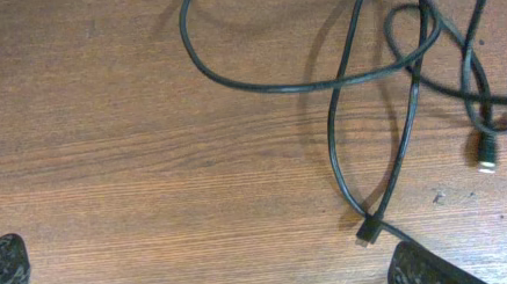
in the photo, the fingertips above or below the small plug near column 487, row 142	Below.
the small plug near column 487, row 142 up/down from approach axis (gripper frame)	8.9 cm down.
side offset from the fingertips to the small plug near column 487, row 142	24.4 cm to the right.
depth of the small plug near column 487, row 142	33.6 cm.
